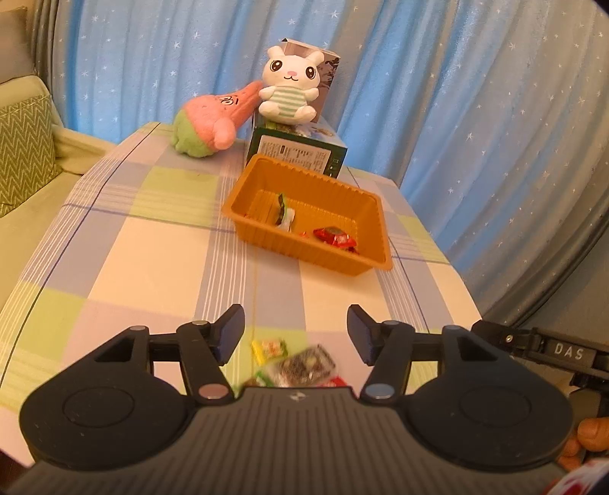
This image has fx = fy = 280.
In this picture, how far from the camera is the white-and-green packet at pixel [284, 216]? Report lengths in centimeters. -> That's 49.1 centimeters.
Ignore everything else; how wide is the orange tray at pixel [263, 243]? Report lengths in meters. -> About 0.275 meters.
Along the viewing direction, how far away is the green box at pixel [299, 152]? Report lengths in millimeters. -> 575 millimeters or so.
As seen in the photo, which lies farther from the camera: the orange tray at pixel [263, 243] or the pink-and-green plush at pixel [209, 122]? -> The pink-and-green plush is further.
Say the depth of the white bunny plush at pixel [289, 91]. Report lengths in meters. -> About 0.527 meters.
